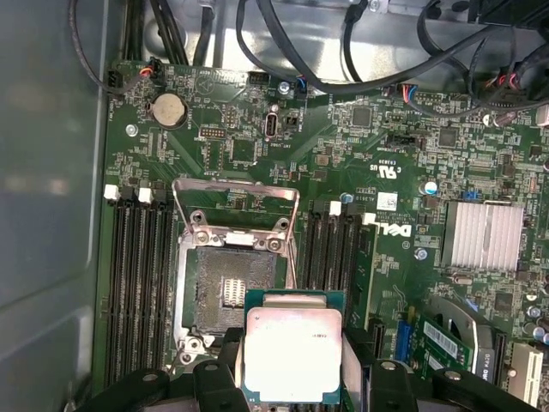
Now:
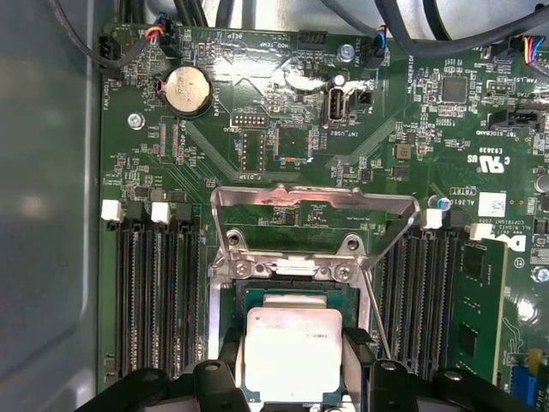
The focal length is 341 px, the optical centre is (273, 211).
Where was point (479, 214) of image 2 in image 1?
[378, 207]
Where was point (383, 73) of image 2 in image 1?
[311, 103]
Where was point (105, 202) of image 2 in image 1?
[107, 186]
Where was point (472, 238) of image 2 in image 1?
[363, 223]
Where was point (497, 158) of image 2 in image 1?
[392, 168]
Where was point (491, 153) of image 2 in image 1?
[388, 164]
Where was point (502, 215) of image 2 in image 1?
[394, 209]
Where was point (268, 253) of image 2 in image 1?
[219, 227]
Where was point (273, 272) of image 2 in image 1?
[224, 242]
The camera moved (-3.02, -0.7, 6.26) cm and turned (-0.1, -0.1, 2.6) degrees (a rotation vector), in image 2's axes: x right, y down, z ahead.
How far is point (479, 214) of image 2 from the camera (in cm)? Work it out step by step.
Match in image 1: (378, 207)
Lens distortion: small
Corrected for the turn = (378, 207) rotated by (0.1, 0.1, -2.6) degrees = (378, 202)
Shift in x = 378 − 479 = -101 px
Pixels from centre = 378 − 273 = 105 px
Depth = (focal length × move right − pixels from centre × move ahead) / shift = (341 × (-3.02) − 105 × 6.26) / (-101) = (-1029.82 − 657.3) / (-101) = -1687.12 / (-101) = 16.7 cm
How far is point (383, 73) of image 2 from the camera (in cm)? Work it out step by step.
Match in image 1: (311, 103)
Lens distortion: small
Corrected for the turn = (311, 103) rotated by (0.1, 0.1, -2.6) degrees = (307, 101)
Shift in x = 307 − 383 = -76 px
Pixels from centre = 307 − 273 = 34 px
Depth = (focal length × move right − pixels from centre × move ahead) / shift = (341 × (-3.02) − 34 × 6.26) / (-76) = (-1029.82 − 212.84) / (-76) = -1242.66 / (-76) = 16.4 cm
